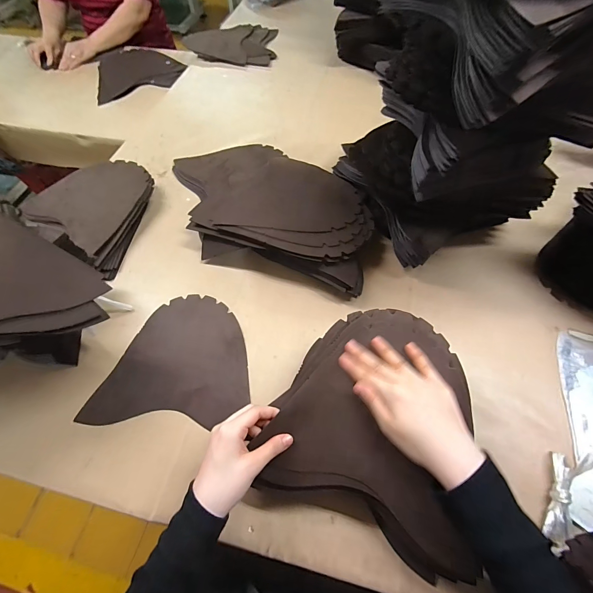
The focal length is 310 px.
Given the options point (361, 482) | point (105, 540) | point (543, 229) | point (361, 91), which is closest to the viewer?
point (361, 482)

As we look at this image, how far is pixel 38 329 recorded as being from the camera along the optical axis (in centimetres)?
37.7

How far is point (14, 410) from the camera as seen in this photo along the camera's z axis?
0.47 meters

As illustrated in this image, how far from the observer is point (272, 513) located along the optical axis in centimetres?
39.3

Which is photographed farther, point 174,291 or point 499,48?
point 174,291

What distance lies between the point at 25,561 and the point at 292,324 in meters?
1.24

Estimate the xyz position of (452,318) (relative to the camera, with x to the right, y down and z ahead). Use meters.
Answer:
(0.258, 0.036, 0.521)

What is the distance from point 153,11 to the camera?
1.10 metres

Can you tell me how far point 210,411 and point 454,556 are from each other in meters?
0.34

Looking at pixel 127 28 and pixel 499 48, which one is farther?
pixel 127 28

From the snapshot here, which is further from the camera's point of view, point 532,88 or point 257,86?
point 257,86

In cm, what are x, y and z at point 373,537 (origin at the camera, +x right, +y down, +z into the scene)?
(9.2, 28.8, 37.6)

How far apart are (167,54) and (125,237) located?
80.4cm

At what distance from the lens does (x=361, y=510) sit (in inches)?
15.23

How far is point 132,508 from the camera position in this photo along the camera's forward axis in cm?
39.7

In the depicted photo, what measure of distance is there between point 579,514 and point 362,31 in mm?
1075

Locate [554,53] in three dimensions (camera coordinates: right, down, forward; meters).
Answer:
(0.232, -0.219, 0.283)

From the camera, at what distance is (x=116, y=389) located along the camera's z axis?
1.581ft

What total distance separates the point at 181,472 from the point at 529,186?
670mm

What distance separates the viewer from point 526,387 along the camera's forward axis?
0.46 metres

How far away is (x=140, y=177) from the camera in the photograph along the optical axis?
0.66m

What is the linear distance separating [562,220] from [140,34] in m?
1.36

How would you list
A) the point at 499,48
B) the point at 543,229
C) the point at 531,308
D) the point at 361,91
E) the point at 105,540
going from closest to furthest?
the point at 499,48
the point at 531,308
the point at 543,229
the point at 361,91
the point at 105,540
